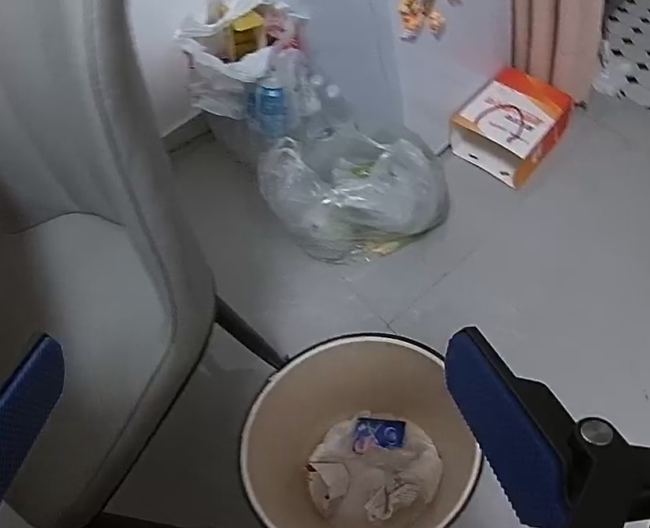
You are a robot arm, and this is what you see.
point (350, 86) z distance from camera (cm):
104
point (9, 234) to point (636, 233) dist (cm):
125
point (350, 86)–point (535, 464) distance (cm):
106
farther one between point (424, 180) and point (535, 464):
point (424, 180)
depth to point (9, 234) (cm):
67
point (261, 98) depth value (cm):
94
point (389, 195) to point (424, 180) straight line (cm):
7
